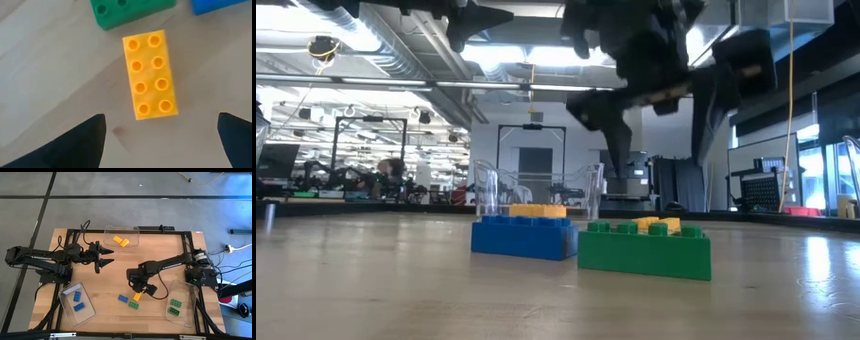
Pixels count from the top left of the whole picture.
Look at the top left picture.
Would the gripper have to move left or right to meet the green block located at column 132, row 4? Looks like left.
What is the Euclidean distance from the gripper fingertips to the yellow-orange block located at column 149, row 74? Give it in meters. It's 0.048 meters.
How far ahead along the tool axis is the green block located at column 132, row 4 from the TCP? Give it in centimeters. Estimated 6.9 centimeters.
